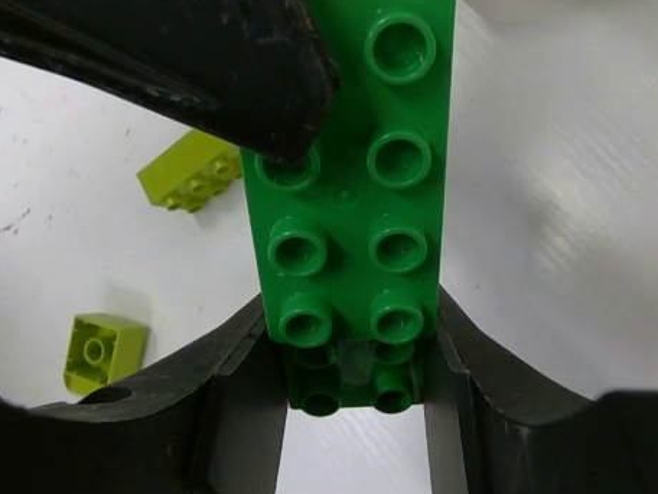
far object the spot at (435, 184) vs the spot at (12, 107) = the spot at (12, 107)
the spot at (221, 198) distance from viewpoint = 0.304 m
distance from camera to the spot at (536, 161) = 0.240 m
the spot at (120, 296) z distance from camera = 0.328 m
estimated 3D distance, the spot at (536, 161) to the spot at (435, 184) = 0.167 m
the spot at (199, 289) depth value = 0.307 m
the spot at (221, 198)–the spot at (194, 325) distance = 0.068 m
